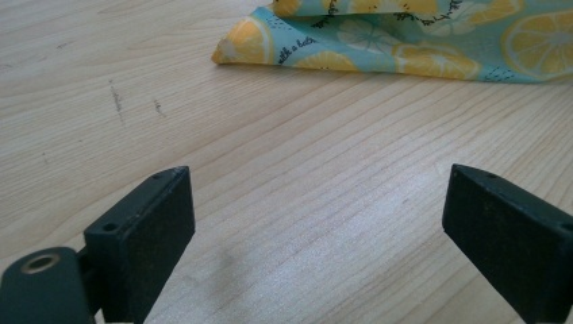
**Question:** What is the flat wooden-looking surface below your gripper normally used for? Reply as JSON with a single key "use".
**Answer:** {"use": "putting things on and working at"}

**Question:** How far does the camera sit from the cloth near <257, 46>? A rough figure will do. Reply in plain English.
**Answer:** It's roughly 17 cm from the lens.

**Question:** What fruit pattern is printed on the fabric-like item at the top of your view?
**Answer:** Citrus slices, like lemons

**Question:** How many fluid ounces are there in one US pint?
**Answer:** 16 fluid ounces

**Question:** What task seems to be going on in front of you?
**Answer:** It looks like handling a piece of patterned material on a table, though the exact task isn't clear.

